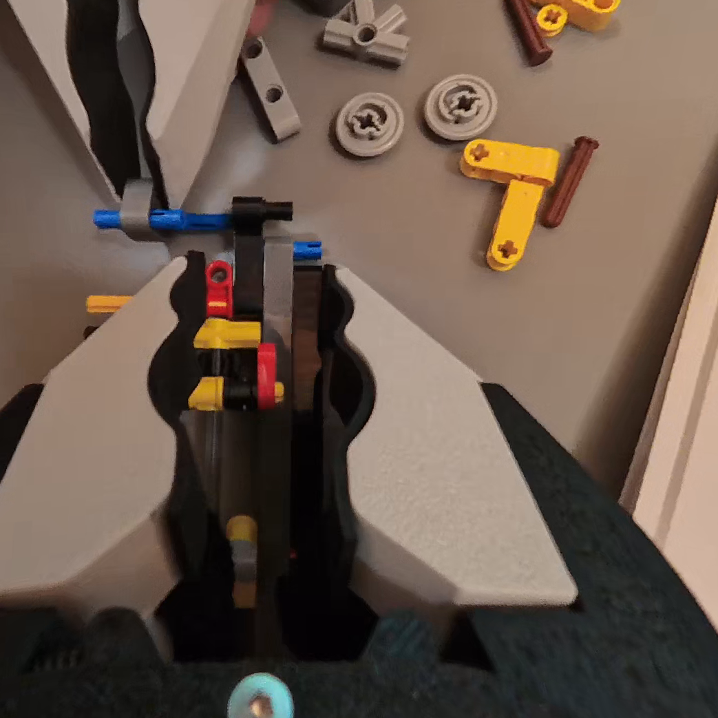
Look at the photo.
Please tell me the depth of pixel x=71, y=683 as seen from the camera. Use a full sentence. The photo places pixel x=71, y=683 at a depth of 49 mm.
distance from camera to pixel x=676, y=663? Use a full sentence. The camera sees pixel x=676, y=663 at a depth of 65 mm.
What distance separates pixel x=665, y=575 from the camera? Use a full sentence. From where the picture was taken, pixel x=665, y=575 is about 73 mm away.
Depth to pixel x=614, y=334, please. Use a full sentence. The range from the camera to pixel x=614, y=334 is 150 mm.
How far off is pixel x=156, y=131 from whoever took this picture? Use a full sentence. Seen from the camera, pixel x=156, y=131 lies at a depth of 119 mm.
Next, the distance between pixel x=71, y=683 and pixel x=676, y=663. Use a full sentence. Measured point to point, pixel x=71, y=683 and pixel x=676, y=663 are 60 mm apart.
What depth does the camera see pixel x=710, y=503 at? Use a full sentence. Judging by eye, pixel x=710, y=503 is 130 mm from the camera.
